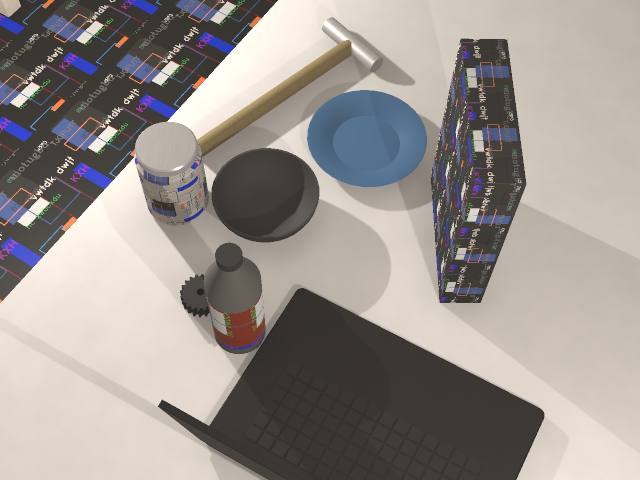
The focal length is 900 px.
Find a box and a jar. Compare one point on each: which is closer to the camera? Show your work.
Box: pixel (476, 170), depth ≈ 95.0 cm
Jar: pixel (171, 173), depth ≈ 113.2 cm
Comparison: 95.0 < 113.2
Answer: box
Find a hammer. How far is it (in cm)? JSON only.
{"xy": [295, 83], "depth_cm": 133.9}
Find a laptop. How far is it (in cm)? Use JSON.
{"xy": [363, 407], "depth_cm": 110.1}
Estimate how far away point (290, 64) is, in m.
1.39
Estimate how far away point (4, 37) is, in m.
2.47
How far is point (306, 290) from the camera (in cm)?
118.0
